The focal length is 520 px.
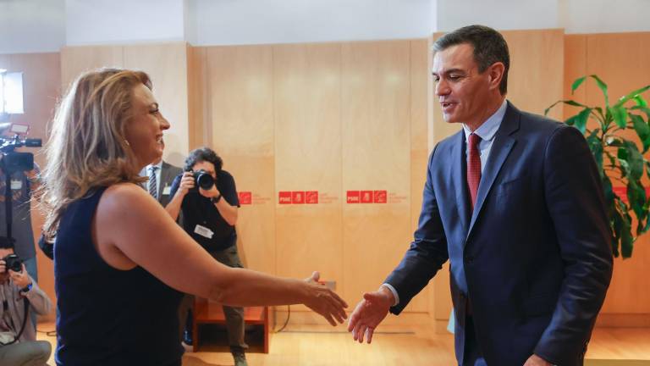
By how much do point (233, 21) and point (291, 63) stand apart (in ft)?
2.36

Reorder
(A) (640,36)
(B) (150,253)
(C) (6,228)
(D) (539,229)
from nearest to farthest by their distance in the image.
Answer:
(B) (150,253), (D) (539,229), (C) (6,228), (A) (640,36)

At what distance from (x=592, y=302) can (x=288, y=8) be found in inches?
165

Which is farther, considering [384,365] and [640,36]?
[640,36]

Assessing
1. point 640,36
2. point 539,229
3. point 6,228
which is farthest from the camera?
point 640,36

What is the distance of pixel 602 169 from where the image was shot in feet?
11.6

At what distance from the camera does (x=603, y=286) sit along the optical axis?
1.37m

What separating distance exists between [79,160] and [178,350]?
0.53 meters

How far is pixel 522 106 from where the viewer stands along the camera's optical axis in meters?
4.46

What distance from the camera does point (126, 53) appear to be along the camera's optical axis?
4.65 metres

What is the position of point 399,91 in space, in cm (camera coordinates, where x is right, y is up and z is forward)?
(68, 85, 478)

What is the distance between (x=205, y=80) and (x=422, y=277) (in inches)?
142

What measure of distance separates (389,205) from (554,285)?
3359mm

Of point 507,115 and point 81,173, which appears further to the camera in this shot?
point 507,115

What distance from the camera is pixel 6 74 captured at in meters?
4.33

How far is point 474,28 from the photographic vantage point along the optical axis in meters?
1.62

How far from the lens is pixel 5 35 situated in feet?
16.8

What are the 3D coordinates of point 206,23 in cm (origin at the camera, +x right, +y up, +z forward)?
(-113, 153, 495)

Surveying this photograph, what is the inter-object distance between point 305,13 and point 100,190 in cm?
408

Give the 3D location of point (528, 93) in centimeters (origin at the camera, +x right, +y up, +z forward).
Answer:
(176, 77, 446)

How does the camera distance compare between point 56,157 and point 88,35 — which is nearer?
point 56,157

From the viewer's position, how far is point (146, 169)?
14.2 feet

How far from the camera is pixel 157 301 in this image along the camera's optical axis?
123 centimetres
